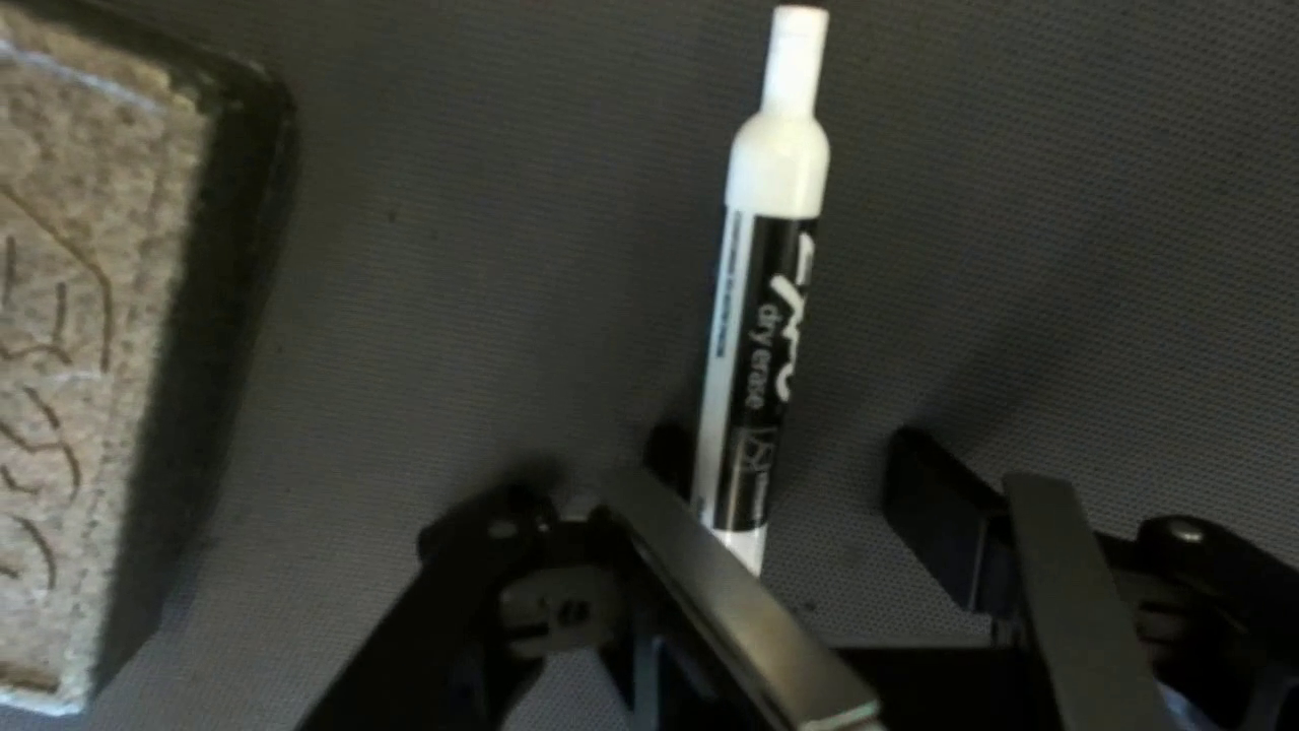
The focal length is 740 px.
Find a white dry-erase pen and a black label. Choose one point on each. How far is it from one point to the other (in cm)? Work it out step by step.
White dry-erase pen: pixel (782, 145), depth: about 13.0 cm
Black label: pixel (773, 303), depth: about 13.8 cm
Offset across the image: about 2.7 cm
Depth offset = 13.8 - 13.0 = 0.8 cm
Total distance = sqrt(offset across the image^2 + depth offset^2) = sqrt(2.7^2 + 0.8^2) = 2.8 cm
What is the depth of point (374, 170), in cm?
14.0
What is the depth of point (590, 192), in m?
0.14
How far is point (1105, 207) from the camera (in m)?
0.14
